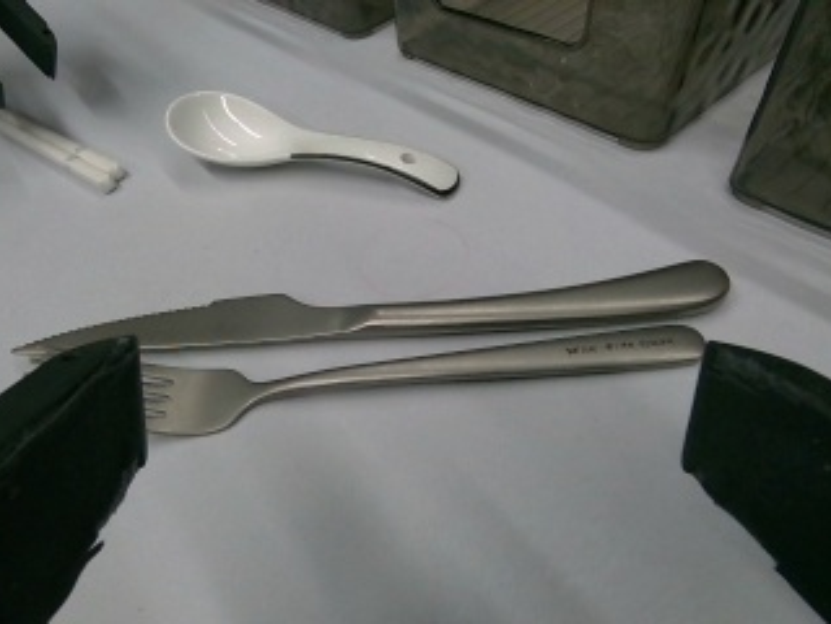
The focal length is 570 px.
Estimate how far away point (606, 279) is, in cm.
17.8
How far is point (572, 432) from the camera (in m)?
0.147
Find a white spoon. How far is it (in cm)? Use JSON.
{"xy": [219, 123], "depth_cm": 25.4}
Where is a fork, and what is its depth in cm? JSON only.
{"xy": [201, 399], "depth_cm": 17.3}
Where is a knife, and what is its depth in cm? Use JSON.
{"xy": [673, 292], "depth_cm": 16.5}
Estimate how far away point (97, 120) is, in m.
0.309
